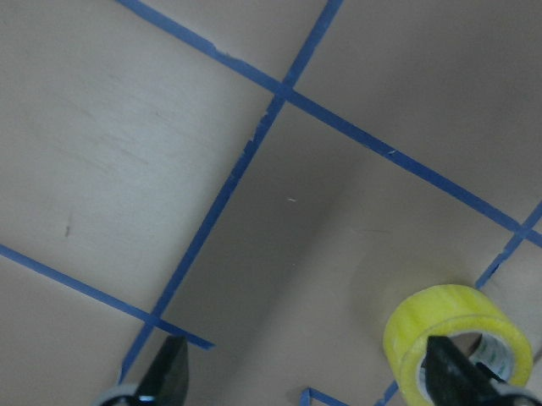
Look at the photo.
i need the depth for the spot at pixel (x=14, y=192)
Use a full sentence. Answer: The spot at pixel (x=14, y=192) has a depth from the camera of 34.8 cm.
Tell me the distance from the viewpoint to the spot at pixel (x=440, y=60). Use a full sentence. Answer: The spot at pixel (x=440, y=60) is at a depth of 31.4 cm.
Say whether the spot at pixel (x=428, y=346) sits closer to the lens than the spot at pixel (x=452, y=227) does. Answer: yes
